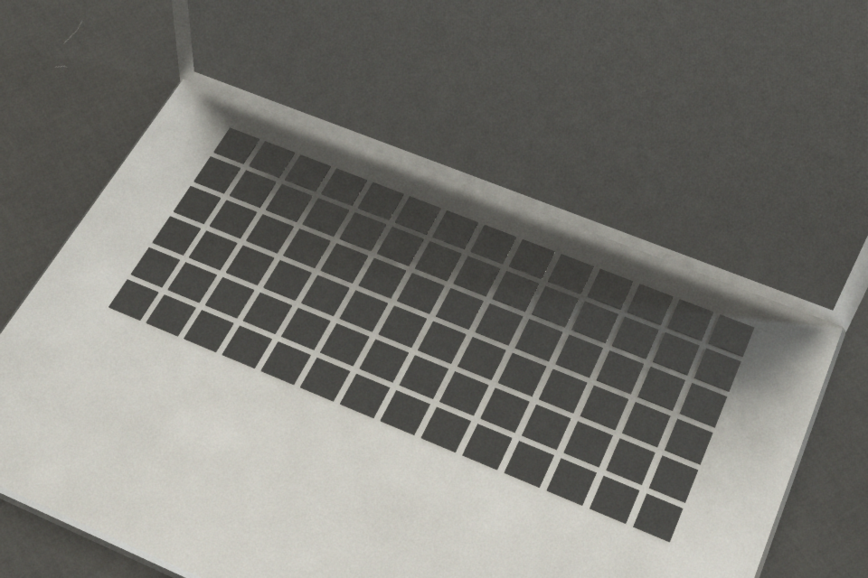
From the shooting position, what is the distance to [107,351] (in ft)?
2.071

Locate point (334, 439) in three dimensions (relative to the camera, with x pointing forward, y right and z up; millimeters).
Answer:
(611, -42, -63)

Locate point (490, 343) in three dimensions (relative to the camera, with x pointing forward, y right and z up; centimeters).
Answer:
(63.7, 2.5, -2.4)

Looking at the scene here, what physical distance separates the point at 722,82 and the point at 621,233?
0.357 feet

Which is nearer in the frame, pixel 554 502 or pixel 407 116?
pixel 554 502

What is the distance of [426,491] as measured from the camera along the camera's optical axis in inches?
23.57

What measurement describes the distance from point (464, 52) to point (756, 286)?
6.58 inches

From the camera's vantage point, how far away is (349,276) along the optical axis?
0.653m

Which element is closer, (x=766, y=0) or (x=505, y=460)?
(x=766, y=0)

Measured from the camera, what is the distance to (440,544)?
0.587 metres

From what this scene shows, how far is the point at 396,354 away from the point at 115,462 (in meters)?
0.127

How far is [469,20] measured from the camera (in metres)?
0.604

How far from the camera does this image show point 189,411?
617 millimetres

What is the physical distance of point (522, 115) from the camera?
632 mm

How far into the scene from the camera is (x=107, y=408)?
617mm

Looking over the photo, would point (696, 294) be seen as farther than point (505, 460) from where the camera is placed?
Yes

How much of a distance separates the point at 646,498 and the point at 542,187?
0.496ft

